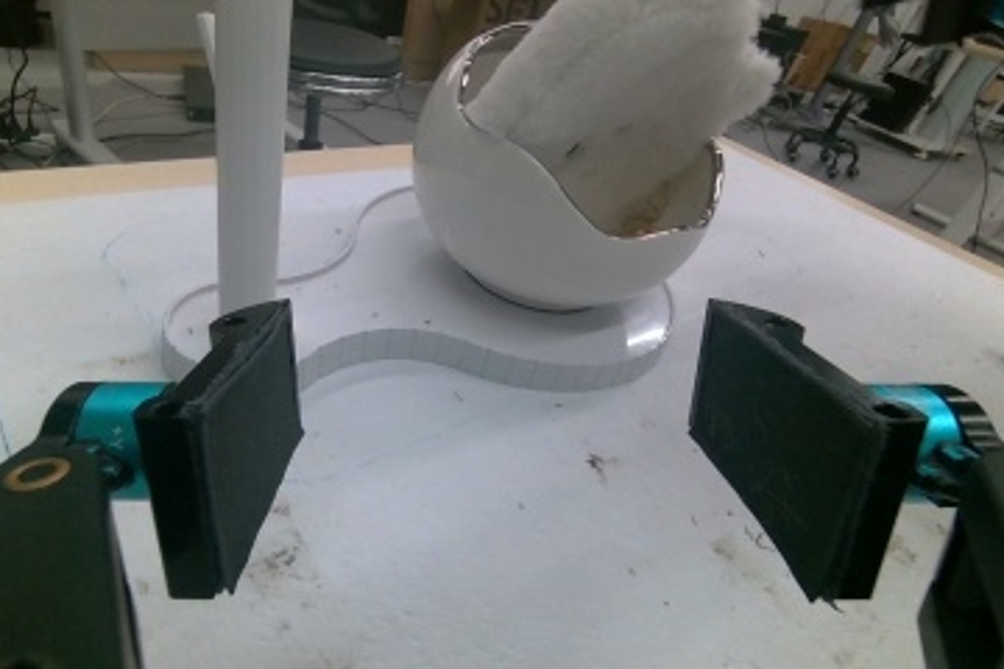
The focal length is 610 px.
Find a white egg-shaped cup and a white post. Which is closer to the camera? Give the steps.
White egg-shaped cup: at (511, 229), depth: about 23.4 cm
White post: at (252, 29), depth: about 16.1 cm
Depths: 16.1 < 23.4
Answer: white post
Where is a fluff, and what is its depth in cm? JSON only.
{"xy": [628, 76], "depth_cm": 21.4}
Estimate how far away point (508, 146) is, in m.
0.218
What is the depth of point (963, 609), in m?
0.067
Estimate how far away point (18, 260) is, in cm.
25.1
